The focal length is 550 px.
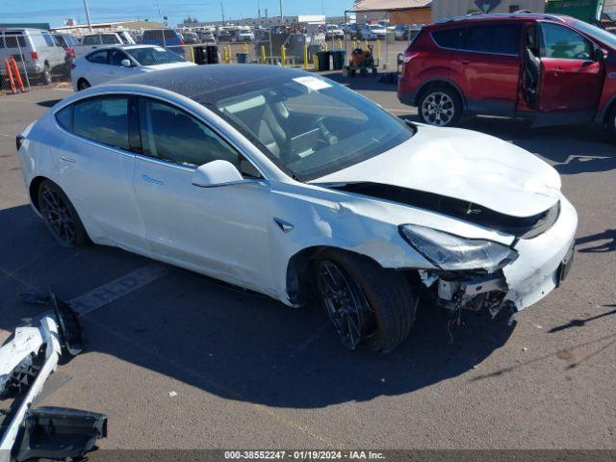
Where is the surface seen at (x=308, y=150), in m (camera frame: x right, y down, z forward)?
(0.00, -0.55, 3.77)

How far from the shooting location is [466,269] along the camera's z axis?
9.38 ft

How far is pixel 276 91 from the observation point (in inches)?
164

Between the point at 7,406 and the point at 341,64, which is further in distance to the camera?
the point at 341,64

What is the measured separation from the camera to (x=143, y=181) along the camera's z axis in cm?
408

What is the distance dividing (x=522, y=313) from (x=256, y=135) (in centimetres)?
216

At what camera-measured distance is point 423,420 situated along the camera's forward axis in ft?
9.52

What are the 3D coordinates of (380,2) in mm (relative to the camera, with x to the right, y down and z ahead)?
(3086, -9709, 23422)

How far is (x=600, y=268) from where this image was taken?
426 centimetres

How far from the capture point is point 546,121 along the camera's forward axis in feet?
26.6

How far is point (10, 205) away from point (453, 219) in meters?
5.85

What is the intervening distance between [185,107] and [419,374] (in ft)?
7.71

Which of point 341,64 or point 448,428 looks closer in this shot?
point 448,428

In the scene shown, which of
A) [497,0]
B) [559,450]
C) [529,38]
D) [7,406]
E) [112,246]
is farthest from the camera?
[497,0]

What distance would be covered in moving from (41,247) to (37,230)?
575 mm

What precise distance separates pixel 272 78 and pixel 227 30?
67.0 meters

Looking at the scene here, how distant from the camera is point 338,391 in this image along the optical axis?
10.4 ft

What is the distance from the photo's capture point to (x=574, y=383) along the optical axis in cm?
308

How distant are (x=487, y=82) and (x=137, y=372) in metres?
7.26

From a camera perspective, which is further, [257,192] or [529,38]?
[529,38]

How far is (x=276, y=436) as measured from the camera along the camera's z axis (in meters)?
2.86

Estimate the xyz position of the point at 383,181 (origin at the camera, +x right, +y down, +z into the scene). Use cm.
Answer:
(45, -30, 329)

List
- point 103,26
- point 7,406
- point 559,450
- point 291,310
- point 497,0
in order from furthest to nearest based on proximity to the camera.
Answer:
point 103,26
point 497,0
point 291,310
point 7,406
point 559,450
